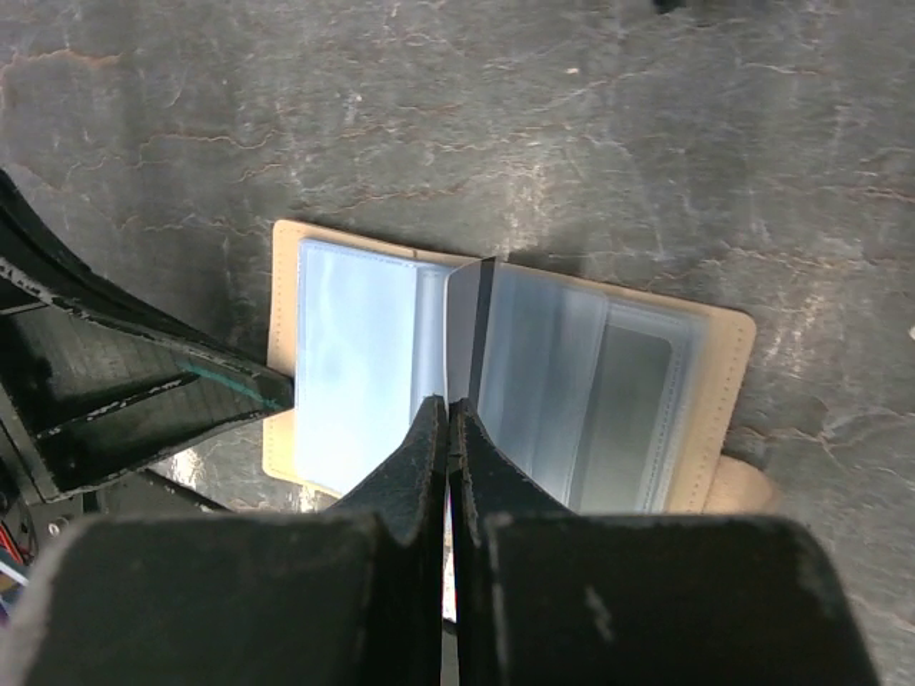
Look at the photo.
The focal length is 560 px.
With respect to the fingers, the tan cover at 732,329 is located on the right.
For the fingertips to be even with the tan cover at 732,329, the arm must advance 1.9 cm.
